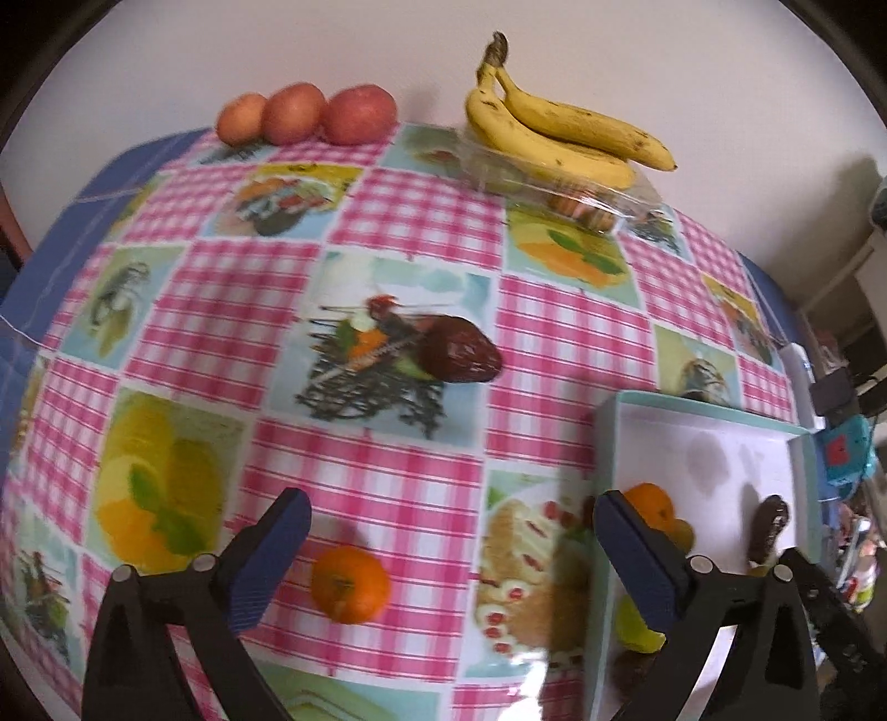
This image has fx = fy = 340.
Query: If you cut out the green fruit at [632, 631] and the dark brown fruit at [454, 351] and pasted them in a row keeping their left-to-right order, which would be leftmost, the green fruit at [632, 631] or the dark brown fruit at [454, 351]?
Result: the dark brown fruit
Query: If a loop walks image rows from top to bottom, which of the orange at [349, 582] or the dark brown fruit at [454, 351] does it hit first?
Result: the dark brown fruit
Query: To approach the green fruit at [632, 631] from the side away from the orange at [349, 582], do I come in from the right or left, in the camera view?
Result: right
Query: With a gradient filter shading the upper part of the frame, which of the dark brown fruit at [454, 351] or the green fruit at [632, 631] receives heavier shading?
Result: the dark brown fruit
